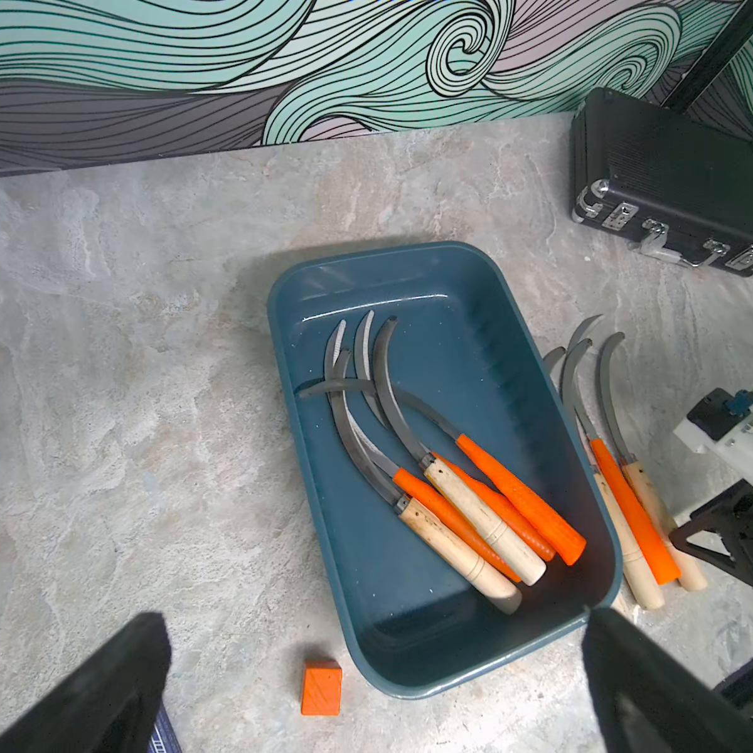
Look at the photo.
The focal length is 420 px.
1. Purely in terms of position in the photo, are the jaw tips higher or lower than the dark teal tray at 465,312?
The jaw tips are lower in the photo.
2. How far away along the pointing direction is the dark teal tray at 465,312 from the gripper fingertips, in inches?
Ignoring sideways offset, the dark teal tray at 465,312 is ahead of the fingertips along the gripper's pointing direction by 16.0 inches.
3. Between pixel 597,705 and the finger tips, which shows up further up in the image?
In the image, the finger tips appear further up.
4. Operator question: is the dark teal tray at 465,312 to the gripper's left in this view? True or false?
false
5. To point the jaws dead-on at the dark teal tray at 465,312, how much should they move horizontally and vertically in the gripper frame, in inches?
The in-plane displacement from the gripper axis to the dark teal tray at 465,312 amounts to 4.0 inches right and 2.6 inches down.
